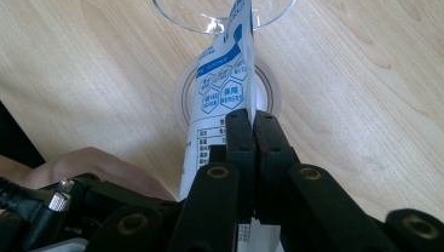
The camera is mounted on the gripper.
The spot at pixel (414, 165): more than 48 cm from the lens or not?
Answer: no
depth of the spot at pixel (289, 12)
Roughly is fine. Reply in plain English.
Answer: The estimated depth of the spot at pixel (289, 12) from the camera is 28 cm.
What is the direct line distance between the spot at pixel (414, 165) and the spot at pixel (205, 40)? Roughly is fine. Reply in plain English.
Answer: Going straight from the spot at pixel (414, 165) to the spot at pixel (205, 40) covers 26 cm.
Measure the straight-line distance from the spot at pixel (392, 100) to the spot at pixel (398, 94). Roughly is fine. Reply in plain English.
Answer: The direct distance between the spot at pixel (392, 100) and the spot at pixel (398, 94) works out to 1 cm.
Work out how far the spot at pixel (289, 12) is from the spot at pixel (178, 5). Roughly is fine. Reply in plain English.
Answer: The segment joining the spot at pixel (289, 12) and the spot at pixel (178, 5) has a length of 12 cm.
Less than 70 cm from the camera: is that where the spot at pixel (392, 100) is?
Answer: yes
